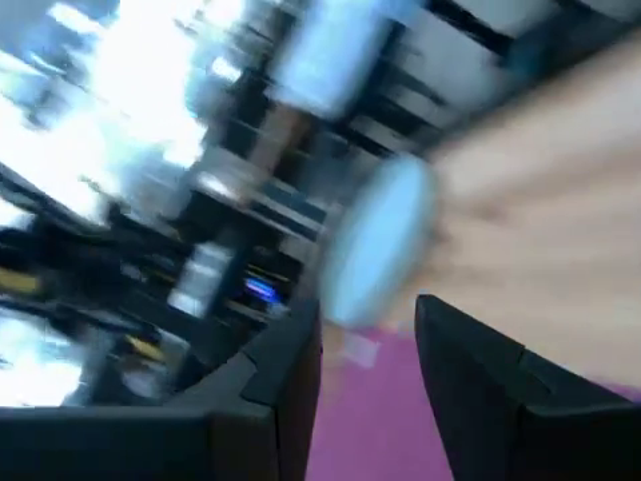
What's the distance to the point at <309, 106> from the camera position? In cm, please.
172.4 centimetres

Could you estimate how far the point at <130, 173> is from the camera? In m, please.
3.236 metres

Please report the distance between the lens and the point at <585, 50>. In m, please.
0.354 metres

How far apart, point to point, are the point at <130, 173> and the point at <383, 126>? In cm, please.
233.1 centimetres

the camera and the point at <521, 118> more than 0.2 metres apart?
yes

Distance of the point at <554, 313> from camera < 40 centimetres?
yes

